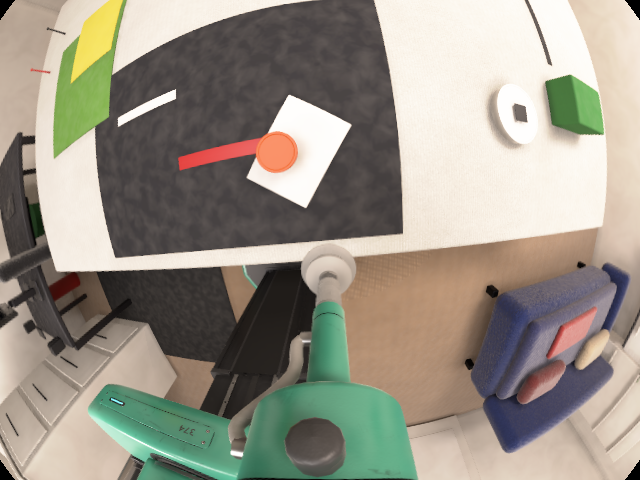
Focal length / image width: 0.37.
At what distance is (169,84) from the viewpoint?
449 mm

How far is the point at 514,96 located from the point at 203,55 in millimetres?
845

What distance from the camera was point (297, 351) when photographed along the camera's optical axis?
3.92 inches

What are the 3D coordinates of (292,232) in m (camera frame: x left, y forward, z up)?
(0.066, 0.562, 0.018)

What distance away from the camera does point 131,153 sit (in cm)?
50.7

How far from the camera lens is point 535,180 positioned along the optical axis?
489 millimetres

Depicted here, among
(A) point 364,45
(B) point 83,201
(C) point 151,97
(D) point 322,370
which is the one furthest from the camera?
(B) point 83,201

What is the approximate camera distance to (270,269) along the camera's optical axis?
1110 millimetres

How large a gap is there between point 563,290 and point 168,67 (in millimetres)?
2365

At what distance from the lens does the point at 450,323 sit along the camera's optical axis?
1.48 meters

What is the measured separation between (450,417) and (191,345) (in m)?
2.85

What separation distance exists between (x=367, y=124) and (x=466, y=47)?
40.4 centimetres

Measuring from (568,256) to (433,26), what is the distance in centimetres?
231.6

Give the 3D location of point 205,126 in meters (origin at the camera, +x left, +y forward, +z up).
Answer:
(0.286, 0.489, 0.283)

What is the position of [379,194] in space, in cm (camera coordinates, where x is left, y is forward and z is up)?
(-13.9, 52.7, 10.6)

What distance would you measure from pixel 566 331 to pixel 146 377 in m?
3.16

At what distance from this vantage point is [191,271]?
1.41 metres

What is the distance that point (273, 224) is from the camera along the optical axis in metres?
0.56

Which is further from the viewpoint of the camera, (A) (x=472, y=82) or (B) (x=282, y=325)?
(B) (x=282, y=325)

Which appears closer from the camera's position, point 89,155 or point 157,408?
point 157,408

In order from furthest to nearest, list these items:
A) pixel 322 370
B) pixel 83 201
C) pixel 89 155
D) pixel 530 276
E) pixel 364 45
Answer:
pixel 530 276 > pixel 83 201 > pixel 89 155 > pixel 364 45 > pixel 322 370

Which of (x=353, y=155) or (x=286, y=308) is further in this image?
(x=286, y=308)

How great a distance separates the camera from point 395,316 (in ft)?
4.81
